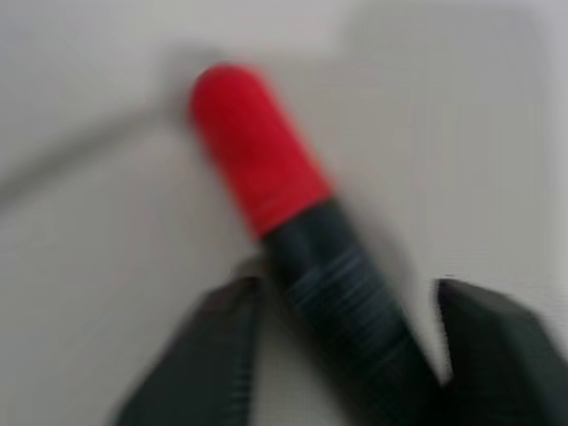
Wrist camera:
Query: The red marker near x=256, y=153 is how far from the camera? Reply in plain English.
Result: 0.100 meters, roughly.
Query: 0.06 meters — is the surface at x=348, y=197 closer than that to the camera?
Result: no
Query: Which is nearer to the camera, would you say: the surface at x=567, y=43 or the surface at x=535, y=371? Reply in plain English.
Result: It's the surface at x=535, y=371.
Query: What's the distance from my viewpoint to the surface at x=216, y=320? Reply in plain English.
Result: It's roughly 0.081 meters from the lens.
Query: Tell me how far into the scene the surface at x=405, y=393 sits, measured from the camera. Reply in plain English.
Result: Estimated at 0.088 meters.
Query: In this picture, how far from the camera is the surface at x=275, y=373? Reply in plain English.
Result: I'd say 0.089 meters.
